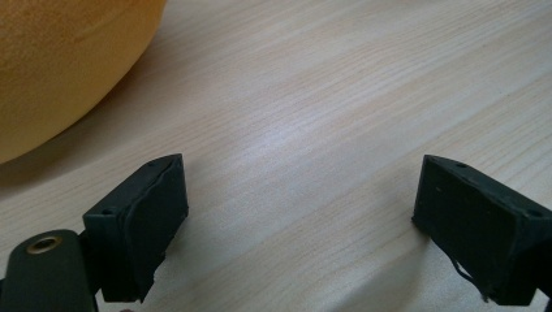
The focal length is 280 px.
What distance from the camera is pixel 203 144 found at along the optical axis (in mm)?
118

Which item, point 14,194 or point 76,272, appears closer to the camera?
point 76,272

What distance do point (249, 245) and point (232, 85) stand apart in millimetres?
73

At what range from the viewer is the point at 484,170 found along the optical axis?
4.43 inches

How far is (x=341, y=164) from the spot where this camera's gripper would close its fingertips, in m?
0.017

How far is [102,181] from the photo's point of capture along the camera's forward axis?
4.36 inches

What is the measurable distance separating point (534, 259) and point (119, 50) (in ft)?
0.427

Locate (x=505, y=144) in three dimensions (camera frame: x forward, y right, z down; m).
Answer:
(0.117, 0.096, -0.005)

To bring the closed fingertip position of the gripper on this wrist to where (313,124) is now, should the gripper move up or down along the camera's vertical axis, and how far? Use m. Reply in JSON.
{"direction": "up", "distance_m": 0.021}

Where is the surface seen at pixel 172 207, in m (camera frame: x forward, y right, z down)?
(0.080, -0.030, 0.015)

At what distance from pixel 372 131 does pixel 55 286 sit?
0.112 m

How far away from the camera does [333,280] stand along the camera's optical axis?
0.096 metres

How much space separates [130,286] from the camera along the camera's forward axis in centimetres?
6.2

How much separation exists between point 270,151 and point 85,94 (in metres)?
0.069

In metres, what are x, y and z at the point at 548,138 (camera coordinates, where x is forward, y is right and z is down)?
(0.119, 0.115, -0.008)

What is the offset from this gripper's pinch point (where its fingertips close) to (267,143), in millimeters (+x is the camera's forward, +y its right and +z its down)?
(4, -13, -13)

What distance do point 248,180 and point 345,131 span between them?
46 mm

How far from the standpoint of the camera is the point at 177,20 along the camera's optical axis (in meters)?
0.152

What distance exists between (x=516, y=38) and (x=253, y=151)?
148 millimetres

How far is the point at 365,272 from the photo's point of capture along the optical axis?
9.7cm

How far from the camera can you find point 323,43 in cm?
14.3

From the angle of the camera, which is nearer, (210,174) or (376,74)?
(210,174)

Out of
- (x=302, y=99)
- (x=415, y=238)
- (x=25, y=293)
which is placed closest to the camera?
(x=25, y=293)

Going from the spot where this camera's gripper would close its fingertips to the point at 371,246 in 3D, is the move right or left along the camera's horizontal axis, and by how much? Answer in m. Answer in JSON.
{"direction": "right", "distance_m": 0.024}

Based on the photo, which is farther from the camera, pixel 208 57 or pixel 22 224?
pixel 208 57

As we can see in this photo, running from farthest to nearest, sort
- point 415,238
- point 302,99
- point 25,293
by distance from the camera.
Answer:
point 302,99, point 415,238, point 25,293

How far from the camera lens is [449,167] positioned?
80 millimetres
